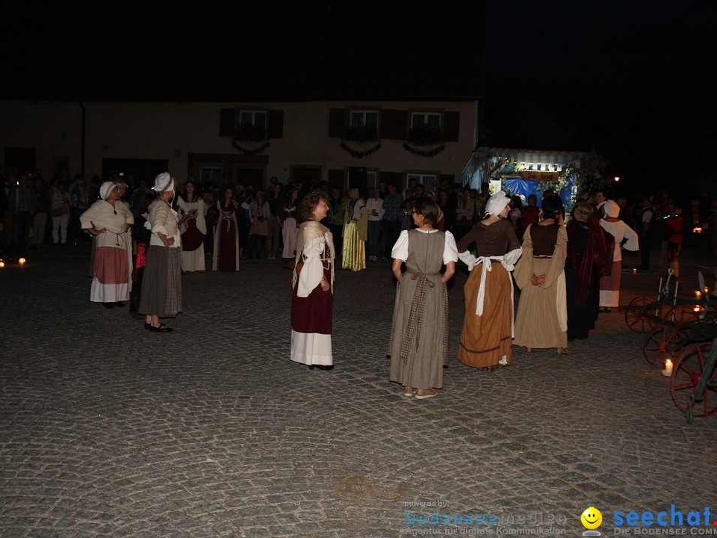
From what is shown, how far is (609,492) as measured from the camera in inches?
198

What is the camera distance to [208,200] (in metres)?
16.4

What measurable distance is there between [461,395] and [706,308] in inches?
98.0

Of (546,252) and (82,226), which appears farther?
(82,226)

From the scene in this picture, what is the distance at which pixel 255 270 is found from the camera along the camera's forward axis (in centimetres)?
1698

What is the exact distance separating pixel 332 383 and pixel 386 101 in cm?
2585

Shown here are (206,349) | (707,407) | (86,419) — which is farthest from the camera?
(206,349)

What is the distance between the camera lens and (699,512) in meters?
4.78

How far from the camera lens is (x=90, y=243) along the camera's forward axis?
21624mm

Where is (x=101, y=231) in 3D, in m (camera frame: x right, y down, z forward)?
(-3.86, -0.57, 11.05)

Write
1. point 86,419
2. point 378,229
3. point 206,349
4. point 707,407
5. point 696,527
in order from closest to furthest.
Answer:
point 696,527
point 86,419
point 707,407
point 206,349
point 378,229

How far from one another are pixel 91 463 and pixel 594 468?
3.62 m

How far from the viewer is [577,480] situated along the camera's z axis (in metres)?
5.22

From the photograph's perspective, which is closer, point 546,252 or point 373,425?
point 373,425

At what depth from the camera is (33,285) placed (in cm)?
1311

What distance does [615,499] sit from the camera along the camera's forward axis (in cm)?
493

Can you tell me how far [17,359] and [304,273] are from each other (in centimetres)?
321

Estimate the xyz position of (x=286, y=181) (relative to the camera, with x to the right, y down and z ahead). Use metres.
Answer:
(-3.22, -3.88, 32.81)

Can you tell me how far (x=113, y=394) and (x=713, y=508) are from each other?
16.3ft

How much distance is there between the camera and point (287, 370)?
7.92 meters

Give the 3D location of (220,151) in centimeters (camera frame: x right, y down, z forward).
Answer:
(-636, -543, 3394)

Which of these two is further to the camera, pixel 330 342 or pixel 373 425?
pixel 330 342

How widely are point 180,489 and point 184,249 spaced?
10680mm
